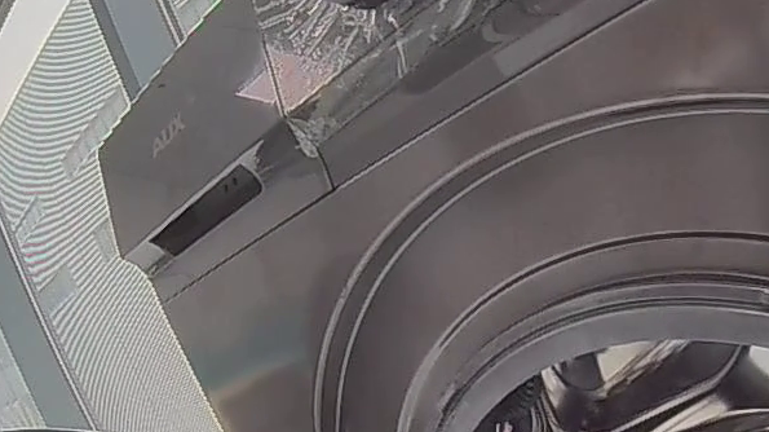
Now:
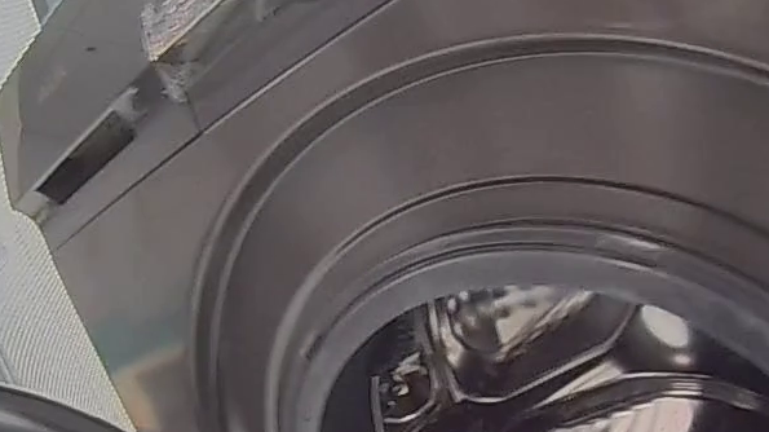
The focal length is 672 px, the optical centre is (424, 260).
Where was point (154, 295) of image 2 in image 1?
[277, 346]
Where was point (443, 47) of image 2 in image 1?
[599, 105]
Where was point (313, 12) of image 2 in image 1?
[459, 69]
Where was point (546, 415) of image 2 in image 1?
out of view
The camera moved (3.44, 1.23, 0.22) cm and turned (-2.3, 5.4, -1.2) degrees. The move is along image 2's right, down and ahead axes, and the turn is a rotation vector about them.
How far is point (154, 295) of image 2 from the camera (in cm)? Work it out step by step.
Match in image 1: (277, 346)
Lens distortion: too large to triangulate
Depth by eye ~ 37.2 cm
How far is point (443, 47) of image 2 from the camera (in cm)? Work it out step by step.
Match in image 1: (599, 105)
Lens distortion: small
Without the rotation = (599, 105) rotated by (2.3, -5.4, 1.2) degrees = (538, 83)
Shift in x = 538 - 443 = 95 px
Pixels from centre = 538 - 424 = 114 px
Depth = (focal length * move right - pixels from centre * move ahead) / shift = (672 * 3.44 - 114 * 0.22) / 95 = (2311.68 - 25.08) / 95 = 2286.6 / 95 = 24.1 cm
